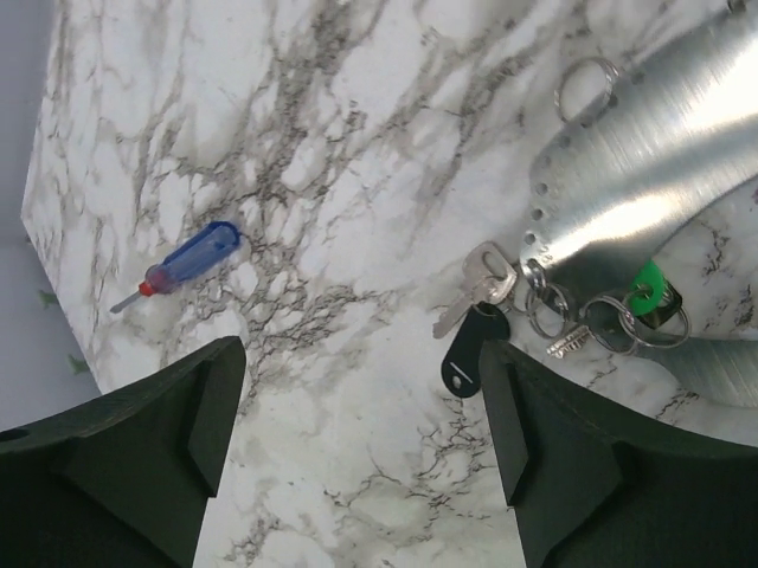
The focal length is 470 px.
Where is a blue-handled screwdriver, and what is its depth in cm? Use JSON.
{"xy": [217, 241], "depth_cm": 29.4}
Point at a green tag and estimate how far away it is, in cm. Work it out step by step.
Pixel: (651, 278)
Opposite edges: (633, 314), (659, 270)
Size in the image = sqrt((659 - 633)^2 + (314 - 270)^2) = 51 px
Real size ≈ 1.7 cm
Distance = focal length * real size / size in the image = 470 * 1.7 / 51 = 15.7 cm
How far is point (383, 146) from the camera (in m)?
0.223
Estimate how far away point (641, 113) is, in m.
0.157
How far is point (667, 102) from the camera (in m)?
0.152
